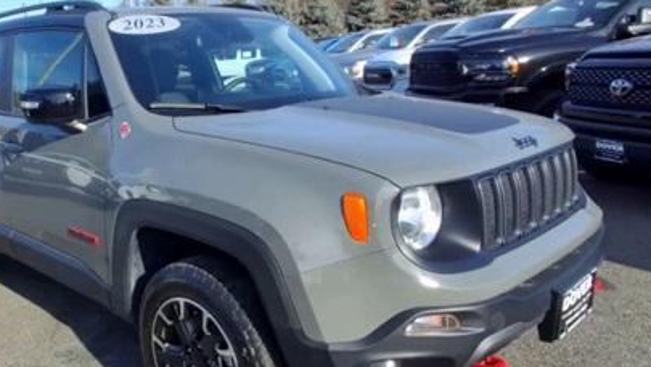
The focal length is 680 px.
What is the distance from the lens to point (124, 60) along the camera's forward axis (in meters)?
3.05

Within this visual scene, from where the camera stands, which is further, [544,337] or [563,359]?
[563,359]

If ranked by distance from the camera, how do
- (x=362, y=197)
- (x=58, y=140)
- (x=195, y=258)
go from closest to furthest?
(x=362, y=197)
(x=195, y=258)
(x=58, y=140)

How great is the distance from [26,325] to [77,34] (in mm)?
1821

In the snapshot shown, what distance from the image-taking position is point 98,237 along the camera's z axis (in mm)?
3010

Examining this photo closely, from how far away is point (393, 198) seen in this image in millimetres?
2175

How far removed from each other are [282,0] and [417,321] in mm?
43533

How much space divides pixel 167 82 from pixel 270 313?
50.3 inches

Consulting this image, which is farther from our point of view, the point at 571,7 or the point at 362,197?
the point at 571,7

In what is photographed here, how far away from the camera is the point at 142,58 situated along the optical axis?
3080 mm

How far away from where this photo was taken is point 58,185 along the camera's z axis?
3.22 metres

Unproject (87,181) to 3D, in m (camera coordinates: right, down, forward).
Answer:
(-1.08, -0.01, 3.02)

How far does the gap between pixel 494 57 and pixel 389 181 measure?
237 inches

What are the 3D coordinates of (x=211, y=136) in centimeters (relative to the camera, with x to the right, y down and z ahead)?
(-44, -18, 262)

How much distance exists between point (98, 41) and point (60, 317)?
1.85 m

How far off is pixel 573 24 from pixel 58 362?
288 inches

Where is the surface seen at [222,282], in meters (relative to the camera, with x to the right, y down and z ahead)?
(-0.38, 0.36, 2.46)

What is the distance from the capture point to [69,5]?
11.8 feet

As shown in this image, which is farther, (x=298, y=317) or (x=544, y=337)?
(x=544, y=337)

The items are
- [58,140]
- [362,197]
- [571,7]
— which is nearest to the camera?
[362,197]

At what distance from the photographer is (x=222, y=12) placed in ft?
12.3

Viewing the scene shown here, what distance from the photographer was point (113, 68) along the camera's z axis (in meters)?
3.01

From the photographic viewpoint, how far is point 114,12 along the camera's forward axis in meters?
3.31
